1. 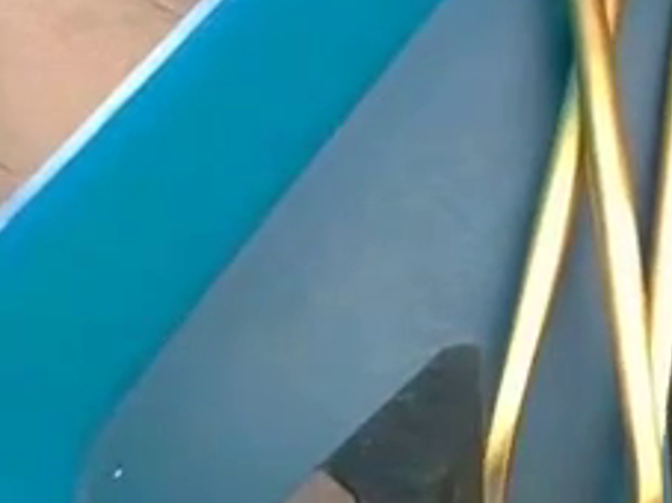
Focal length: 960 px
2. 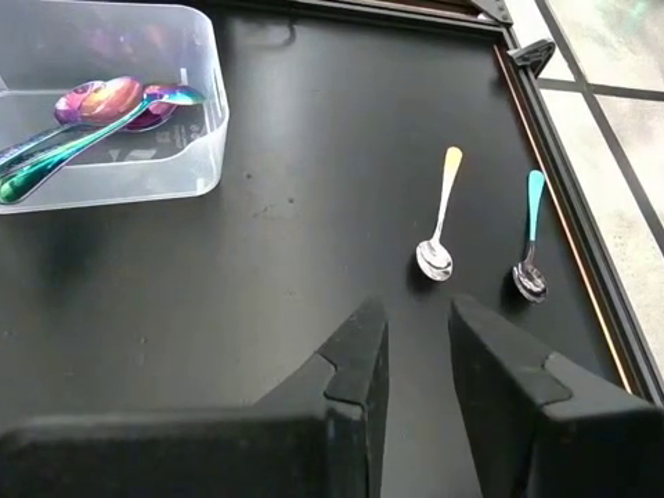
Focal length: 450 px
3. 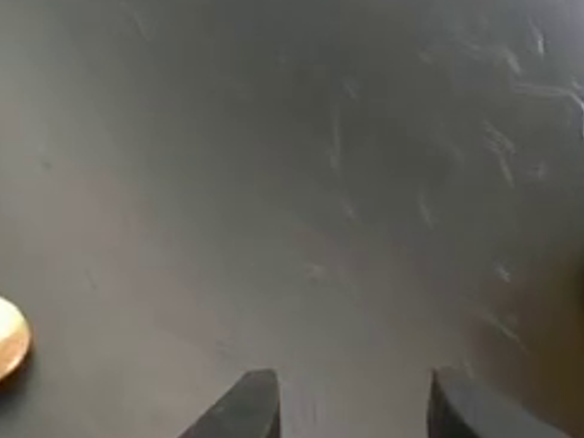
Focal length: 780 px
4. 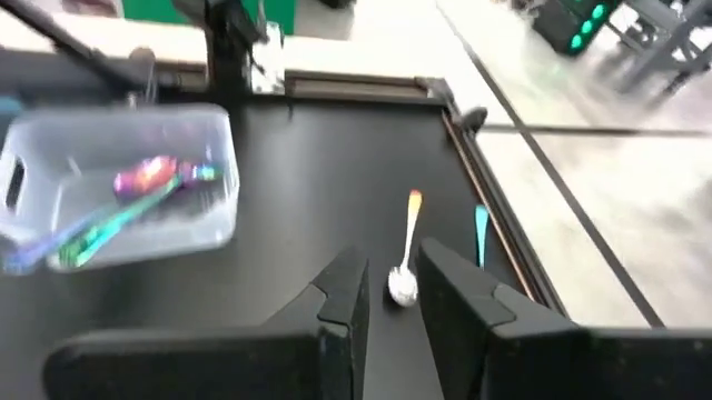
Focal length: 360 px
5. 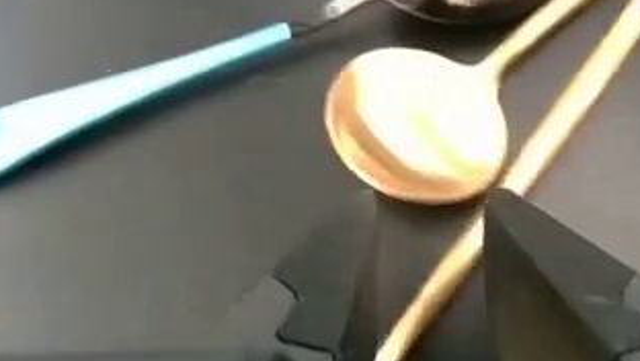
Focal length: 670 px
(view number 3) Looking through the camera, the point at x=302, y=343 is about 255 millimetres away.
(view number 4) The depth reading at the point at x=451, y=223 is 490 millimetres.
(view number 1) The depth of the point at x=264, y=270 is 166 millimetres.
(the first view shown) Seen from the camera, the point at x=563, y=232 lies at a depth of 168 millimetres.
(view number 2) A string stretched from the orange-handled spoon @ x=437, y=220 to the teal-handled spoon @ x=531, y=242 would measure 101 millimetres.
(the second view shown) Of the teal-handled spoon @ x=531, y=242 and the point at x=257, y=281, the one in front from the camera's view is the point at x=257, y=281.
